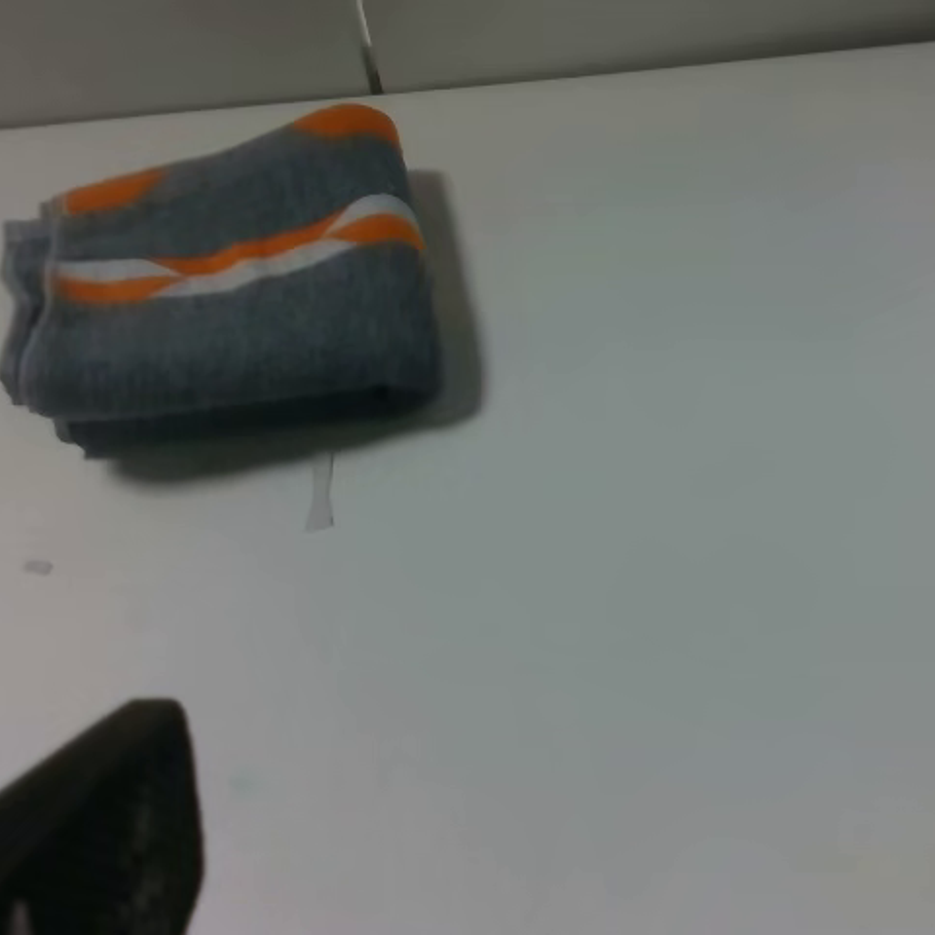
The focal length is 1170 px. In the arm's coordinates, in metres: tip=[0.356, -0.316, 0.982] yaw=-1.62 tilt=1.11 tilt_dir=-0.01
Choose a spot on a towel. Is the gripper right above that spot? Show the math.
Towel: pixel (226, 293)
Where the gripper would land: below the picture
Error right in the picture ≈ -0.178 m
Error up in the picture ≈ 0.334 m
Picture right, in the arm's axes = (cos(yaw), sin(yaw)) = (cos(-1.62), sin(-1.62)) = (-0.049, -0.999)
Picture up, in the arm's axes = (-sin(yaw), cos(yaw)) = (0.999, -0.049)
Move = error right × picture right + error up × picture up = -0.178 × (-0.049, -0.999) + 0.334 × (0.999, -0.049) = (0.342, 0.161) m
Goal = tip + move = (0.356, -0.316) + (0.342, 0.161) = (0.698, -0.155) m
Length of the move = √(0.342² + 0.161²) = 0.378 m
Lined up (within 0.02 m)? 0.378 ≥ 0.02, so no
